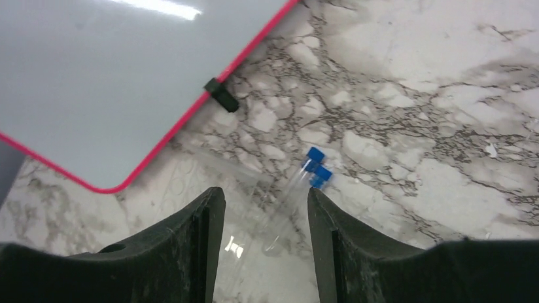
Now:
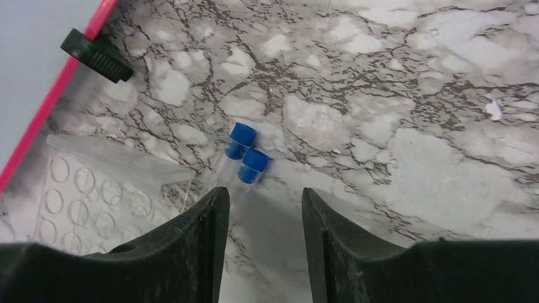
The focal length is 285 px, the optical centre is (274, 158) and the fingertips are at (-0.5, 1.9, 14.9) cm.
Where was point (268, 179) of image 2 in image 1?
[328, 187]
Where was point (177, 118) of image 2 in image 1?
[265, 140]
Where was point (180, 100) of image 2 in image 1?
[268, 128]
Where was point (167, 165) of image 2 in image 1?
[252, 172]
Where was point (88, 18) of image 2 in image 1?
[221, 71]
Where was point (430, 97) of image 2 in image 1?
[446, 139]
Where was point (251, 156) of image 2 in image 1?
[320, 170]
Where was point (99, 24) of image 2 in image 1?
[227, 75]
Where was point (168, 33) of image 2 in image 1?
[265, 84]
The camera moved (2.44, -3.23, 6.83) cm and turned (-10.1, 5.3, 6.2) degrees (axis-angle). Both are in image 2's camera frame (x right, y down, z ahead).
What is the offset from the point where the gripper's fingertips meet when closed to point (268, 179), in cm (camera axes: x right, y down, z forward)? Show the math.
In image 1: (328, 187)
Lens distortion: small
Corrected for the turn = (328, 187) rotated by (10.1, -5.3, -6.2) degrees = (301, 132)
Parallax in y = 132 − 179 = -47 px
Pixels from centre = 132 − 158 = -26 px
Depth = (focal length × move down − pixels from centre × move ahead) / parallax = (285 × (-3.23) − (-26) × 6.83) / (-47) = (-920.55 − (-177.58)) / (-47) = -742.97 / (-47) = 15.8 cm
Right of the camera = (x − centre x) × depth / focal length = (268 − 274) × 15.8 / 285 = -0.3 cm
Down from the camera = (y − centre y) × depth / focal length = (179 − 158) × 15.8 / 285 = 1.2 cm
From the fingertips = (right, down, depth) − fingertips = (-0.3, 1.2, 15.8) − (-0.5, 1.9, 14.9) = (0.2, -0.7, 0.9) cm
Between the fingers? maybe
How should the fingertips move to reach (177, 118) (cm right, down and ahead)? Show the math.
In image 1: (265, 140)
Lens distortion: small
Corrected for the turn = (265, 140) rotated by (10.1, -5.3, -6.2) degrees = (233, 91)
Parallax in x = 233 − 177 = 56 px
Pixels from centre = 233 − 274 = -41 px
Depth = (focal length × move right − pixels from centre × move ahead) / parallax = (285 × 2.44 − (-41) × 6.83) / 56 = (695.4 − (-280.03)) / 56 = 975.43 / 56 = 17.4 cm
Right of the camera = (x − centre x) × depth / focal length = (177 − 274) × 17.4 / 285 = -5.9 cm
Down from the camera = (y − centre y) × depth / focal length = (118 − 158) × 17.4 / 285 = -2.4 cm
From the fingertips = (right, down, depth) − fingertips = (-5.9, -2.4, 17.4) − (-0.5, 1.9, 14.9) = (-5.4, -4.3, 2.5) cm
Between the fingers? no
